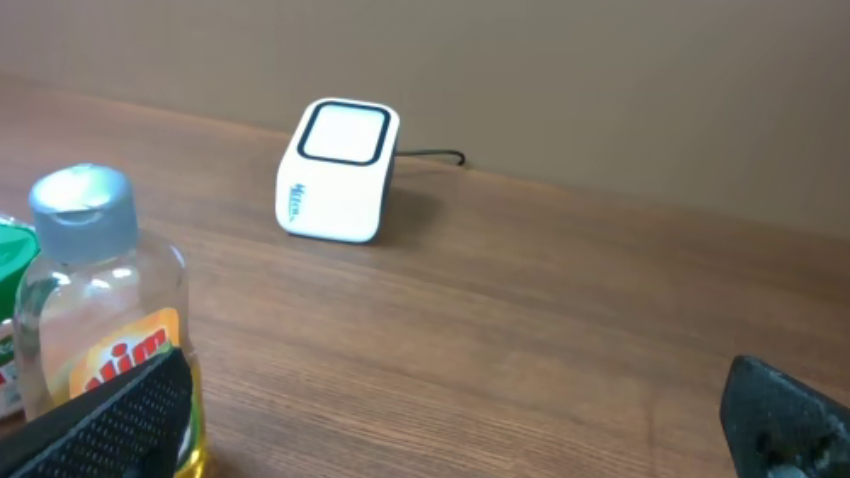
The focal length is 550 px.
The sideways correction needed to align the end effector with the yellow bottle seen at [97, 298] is 12.9 centimeters left.
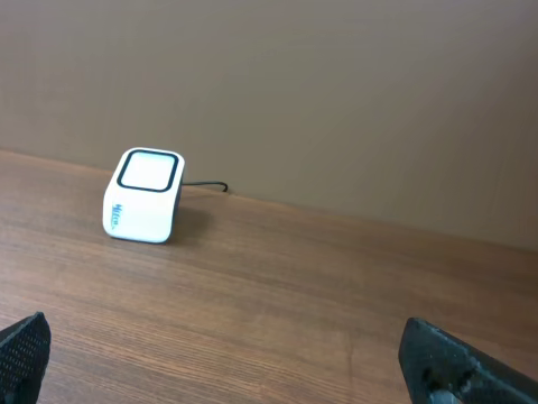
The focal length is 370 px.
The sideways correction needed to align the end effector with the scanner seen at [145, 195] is 10.3 centimeters left.
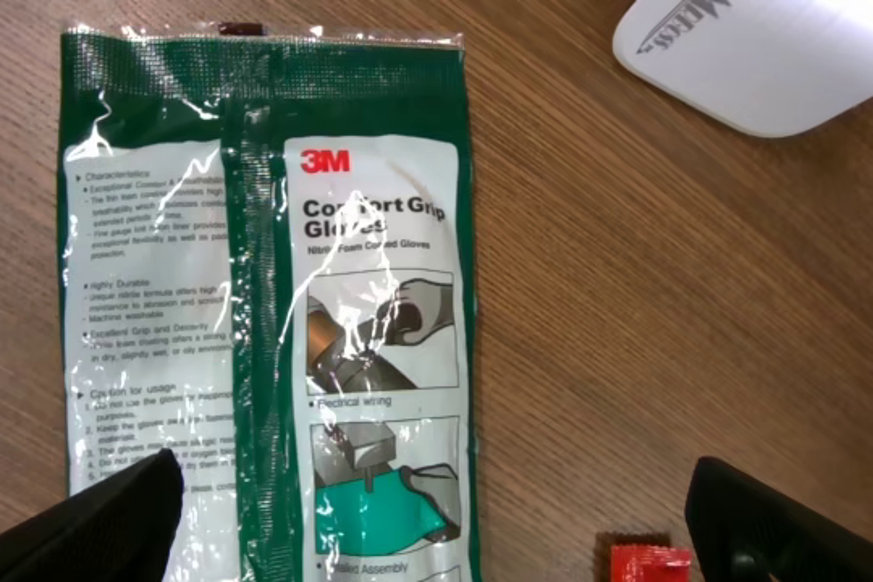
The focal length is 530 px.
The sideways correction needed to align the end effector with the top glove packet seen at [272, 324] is 5.3 centimeters left.
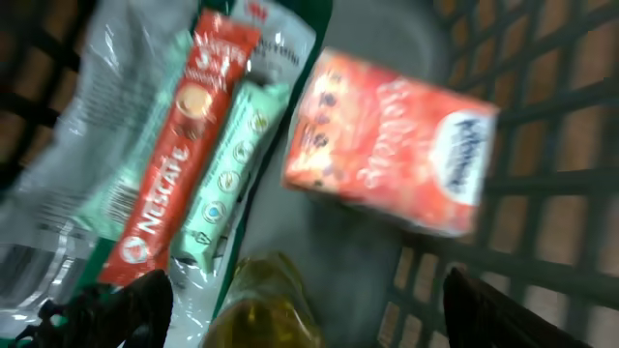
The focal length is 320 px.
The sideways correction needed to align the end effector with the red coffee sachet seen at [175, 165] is 7.0 centimeters left.
